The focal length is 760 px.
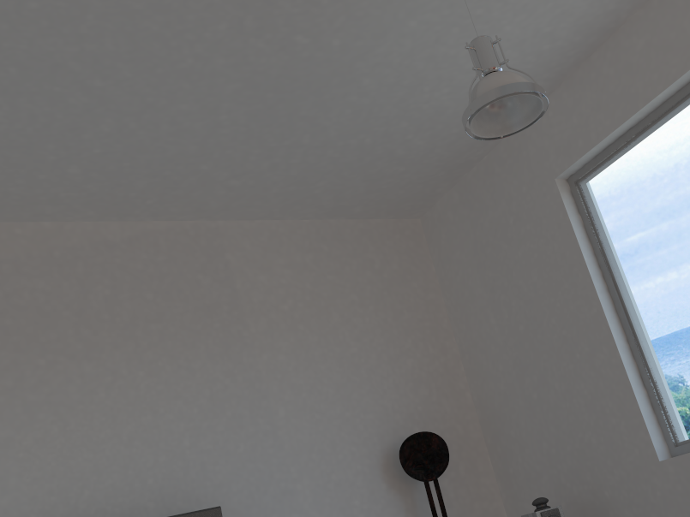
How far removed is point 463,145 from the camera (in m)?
5.17

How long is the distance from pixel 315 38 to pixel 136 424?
2.47 meters

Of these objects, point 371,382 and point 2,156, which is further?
point 371,382

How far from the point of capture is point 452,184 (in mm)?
5705

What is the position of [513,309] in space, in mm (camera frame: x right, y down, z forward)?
(1161, 350, 5176)

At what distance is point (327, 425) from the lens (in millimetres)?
5058

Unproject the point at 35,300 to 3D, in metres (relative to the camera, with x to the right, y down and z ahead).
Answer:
(-1.84, 0.25, 4.63)

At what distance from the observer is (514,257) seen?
5.15m

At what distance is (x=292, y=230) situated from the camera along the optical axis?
221 inches

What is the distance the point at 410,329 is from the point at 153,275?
190 cm

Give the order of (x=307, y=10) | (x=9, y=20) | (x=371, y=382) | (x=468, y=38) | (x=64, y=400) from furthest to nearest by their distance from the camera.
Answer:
(x=371, y=382), (x=64, y=400), (x=468, y=38), (x=307, y=10), (x=9, y=20)

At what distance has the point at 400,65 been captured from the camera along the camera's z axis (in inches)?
163

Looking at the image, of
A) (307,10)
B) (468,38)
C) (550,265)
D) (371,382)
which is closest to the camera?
(307,10)

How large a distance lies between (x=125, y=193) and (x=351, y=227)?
1783 millimetres

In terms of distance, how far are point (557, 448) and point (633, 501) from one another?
0.63m

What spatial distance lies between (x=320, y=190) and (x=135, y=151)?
139 cm

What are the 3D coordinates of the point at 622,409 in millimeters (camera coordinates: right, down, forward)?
(1614, 879, 4351)

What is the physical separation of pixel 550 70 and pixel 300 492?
3.03 metres

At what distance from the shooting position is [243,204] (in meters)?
5.24

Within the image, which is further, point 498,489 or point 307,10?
point 498,489

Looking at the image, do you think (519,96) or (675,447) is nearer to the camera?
(519,96)

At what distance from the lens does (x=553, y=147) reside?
15.7ft

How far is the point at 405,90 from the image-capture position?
172 inches
